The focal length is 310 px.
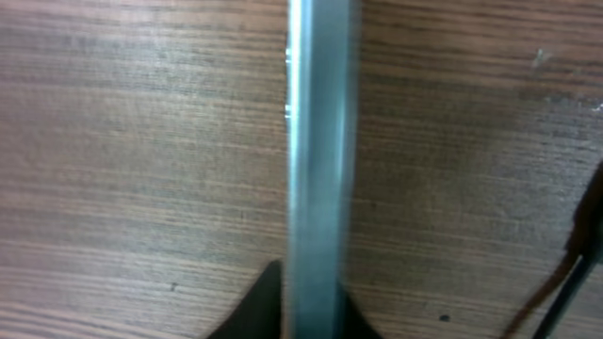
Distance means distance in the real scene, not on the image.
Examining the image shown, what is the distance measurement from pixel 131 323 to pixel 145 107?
9.4 cm

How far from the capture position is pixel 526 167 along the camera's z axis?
10.5 centimetres

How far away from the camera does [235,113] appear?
0.110m

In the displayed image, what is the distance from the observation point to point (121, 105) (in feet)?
0.373

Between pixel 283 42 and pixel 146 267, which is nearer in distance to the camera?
pixel 283 42

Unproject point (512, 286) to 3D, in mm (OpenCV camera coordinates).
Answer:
(79, 44, 114)

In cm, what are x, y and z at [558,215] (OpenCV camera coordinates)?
(9.1, 1.6, 10.7)

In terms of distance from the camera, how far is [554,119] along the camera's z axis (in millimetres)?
102

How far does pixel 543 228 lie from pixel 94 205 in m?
0.172

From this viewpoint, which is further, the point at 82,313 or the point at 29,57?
the point at 82,313

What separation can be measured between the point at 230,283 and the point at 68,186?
76mm

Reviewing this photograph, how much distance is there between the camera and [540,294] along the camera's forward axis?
0.373 ft

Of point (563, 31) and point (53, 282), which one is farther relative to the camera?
point (53, 282)

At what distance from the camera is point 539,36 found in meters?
0.097

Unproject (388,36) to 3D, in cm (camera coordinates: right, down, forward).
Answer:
(2.9, -4.5, 10.1)

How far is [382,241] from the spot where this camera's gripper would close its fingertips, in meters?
0.038

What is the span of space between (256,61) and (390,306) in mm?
106

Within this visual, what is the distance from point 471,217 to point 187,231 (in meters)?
0.108

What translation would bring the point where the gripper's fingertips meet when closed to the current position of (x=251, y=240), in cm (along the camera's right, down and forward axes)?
(-1.9, -0.6, 2.4)

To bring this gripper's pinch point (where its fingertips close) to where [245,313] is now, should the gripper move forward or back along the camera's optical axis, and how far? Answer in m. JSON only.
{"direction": "back", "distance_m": 0.032}

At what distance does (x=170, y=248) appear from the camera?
0.123 m

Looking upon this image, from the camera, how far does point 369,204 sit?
11.3cm

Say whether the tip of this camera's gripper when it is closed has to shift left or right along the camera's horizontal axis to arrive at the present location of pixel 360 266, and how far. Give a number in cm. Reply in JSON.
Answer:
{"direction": "right", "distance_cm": 2.3}

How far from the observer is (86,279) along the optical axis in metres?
0.130

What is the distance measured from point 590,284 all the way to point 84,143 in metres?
0.198
